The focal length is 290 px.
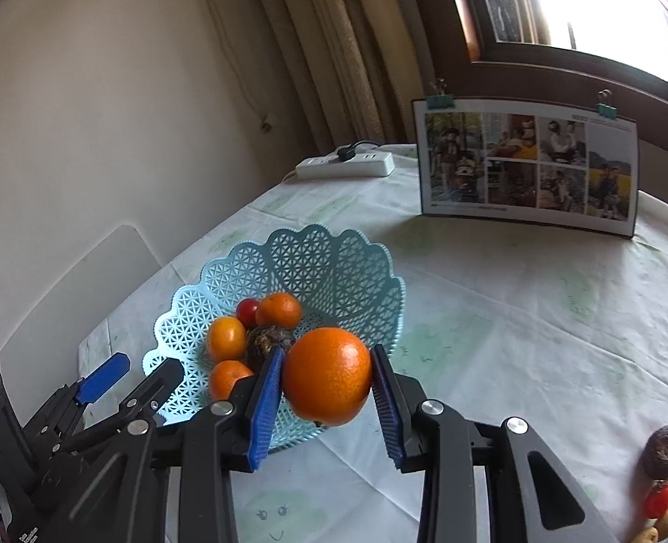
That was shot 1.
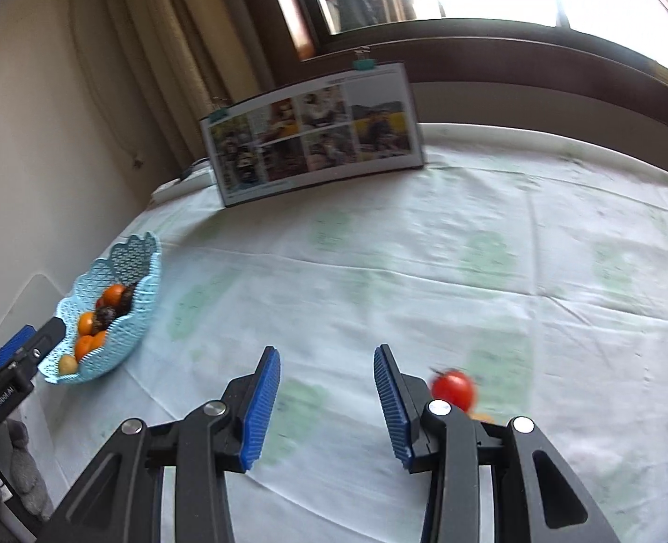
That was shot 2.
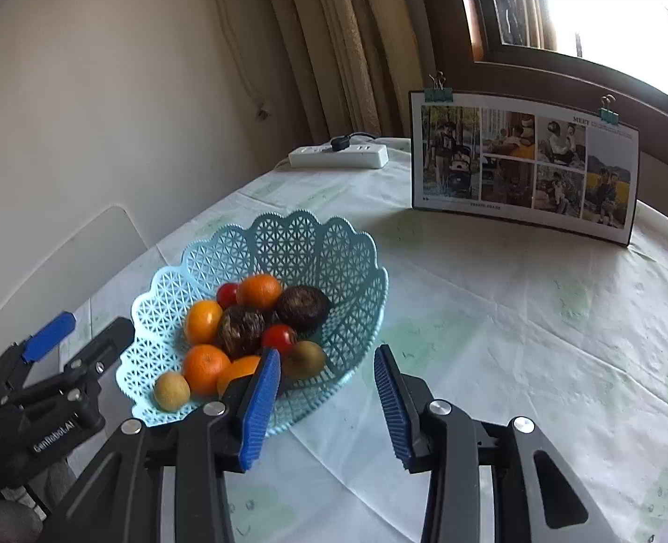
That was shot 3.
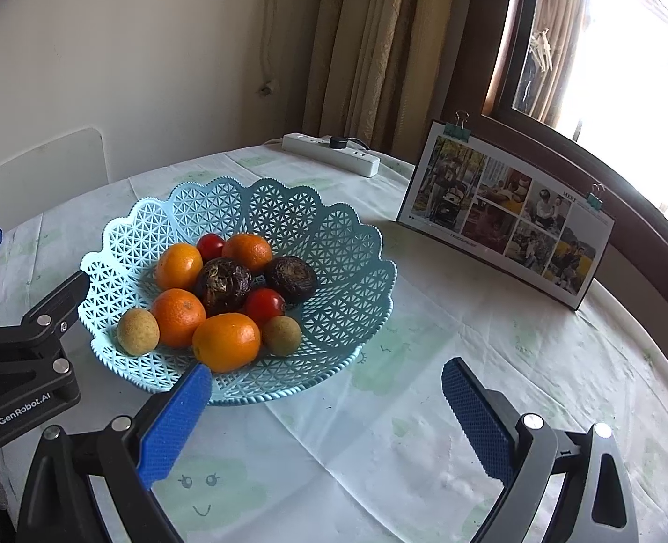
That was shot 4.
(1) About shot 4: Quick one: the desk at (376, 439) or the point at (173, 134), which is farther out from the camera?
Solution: The point at (173, 134)
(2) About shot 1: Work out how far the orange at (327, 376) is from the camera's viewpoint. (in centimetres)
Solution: Approximately 10 centimeters
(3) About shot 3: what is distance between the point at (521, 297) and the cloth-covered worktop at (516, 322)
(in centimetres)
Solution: Approximately 3 centimeters
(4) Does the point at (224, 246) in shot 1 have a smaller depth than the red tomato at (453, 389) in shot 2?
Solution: No
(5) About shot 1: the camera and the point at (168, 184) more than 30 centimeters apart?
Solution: Yes
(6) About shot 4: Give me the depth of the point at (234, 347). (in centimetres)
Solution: Approximately 15 centimeters
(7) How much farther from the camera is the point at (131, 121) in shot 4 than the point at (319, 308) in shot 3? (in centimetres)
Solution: 27 centimeters
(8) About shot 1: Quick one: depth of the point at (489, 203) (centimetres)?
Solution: Approximately 29 centimeters
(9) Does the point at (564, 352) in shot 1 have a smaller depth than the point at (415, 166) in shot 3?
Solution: Yes
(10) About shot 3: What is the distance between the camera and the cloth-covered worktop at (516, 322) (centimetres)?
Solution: Approximately 19 centimeters
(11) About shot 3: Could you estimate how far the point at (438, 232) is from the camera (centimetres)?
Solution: Approximately 29 centimeters
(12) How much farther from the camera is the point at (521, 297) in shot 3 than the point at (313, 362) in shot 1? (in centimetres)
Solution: 11 centimeters
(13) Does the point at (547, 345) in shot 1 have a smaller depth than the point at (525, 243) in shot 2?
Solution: Yes
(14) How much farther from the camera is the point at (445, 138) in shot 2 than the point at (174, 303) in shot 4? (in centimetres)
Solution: 21 centimeters
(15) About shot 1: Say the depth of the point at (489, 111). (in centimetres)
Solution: Approximately 25 centimeters
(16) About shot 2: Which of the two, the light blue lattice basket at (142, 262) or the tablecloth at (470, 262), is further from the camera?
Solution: The light blue lattice basket
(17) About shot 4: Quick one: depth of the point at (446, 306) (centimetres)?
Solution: Approximately 25 centimeters
